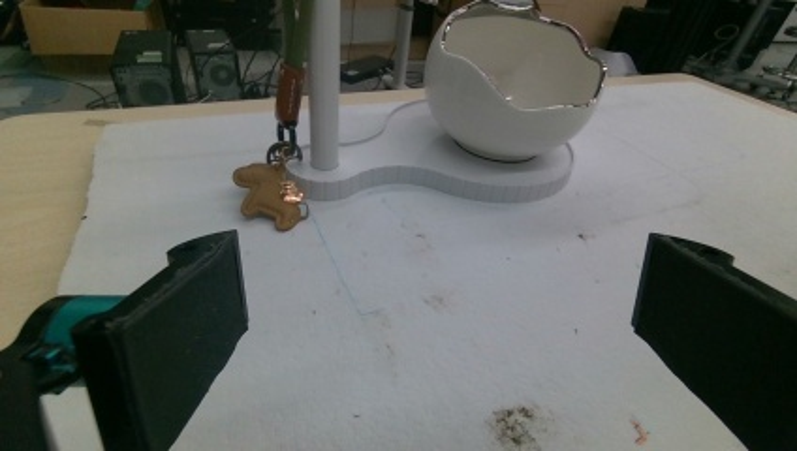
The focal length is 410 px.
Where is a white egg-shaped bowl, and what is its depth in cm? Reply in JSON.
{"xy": [514, 72], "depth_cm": 36.6}
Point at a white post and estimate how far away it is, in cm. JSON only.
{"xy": [324, 31], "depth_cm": 23.7}
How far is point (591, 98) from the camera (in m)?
0.302
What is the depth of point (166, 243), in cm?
23.6
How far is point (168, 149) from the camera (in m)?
0.318
